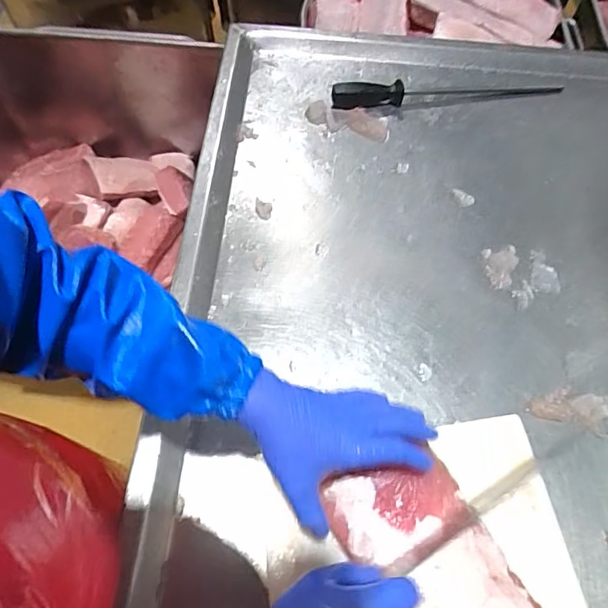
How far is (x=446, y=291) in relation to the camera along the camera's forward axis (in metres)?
0.638

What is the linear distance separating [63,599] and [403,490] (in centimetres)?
28.6

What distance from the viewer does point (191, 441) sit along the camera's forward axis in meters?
0.530

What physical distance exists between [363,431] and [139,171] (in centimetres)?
108.5

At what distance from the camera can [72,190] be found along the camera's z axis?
1.178 m

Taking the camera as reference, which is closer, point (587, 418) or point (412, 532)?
point (412, 532)

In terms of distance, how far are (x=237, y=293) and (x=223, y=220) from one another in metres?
0.118

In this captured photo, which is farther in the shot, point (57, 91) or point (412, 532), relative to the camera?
point (57, 91)

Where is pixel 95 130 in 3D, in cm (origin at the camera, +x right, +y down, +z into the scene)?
(-59.4, -49.4, 134.2)

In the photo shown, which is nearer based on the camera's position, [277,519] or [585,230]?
[277,519]

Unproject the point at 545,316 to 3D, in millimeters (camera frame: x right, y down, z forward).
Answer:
(320, 17, 625)

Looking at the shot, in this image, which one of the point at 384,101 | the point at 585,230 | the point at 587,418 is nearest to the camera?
the point at 587,418

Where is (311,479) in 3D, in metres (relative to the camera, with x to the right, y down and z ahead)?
(0.006, 0.143, 0.384)

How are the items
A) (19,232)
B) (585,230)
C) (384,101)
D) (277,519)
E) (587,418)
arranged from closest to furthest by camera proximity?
(19,232), (277,519), (587,418), (585,230), (384,101)

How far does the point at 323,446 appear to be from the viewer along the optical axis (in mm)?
392

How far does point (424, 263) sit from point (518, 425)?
0.245 m

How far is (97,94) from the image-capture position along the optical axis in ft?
4.025

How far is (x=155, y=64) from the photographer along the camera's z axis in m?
1.115

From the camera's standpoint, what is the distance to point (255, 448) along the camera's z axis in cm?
52.7

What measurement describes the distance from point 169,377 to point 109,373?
0.045 meters

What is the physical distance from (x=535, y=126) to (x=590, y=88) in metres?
0.152

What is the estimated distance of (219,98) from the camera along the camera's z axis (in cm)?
75.1

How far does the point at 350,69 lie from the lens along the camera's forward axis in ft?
2.737
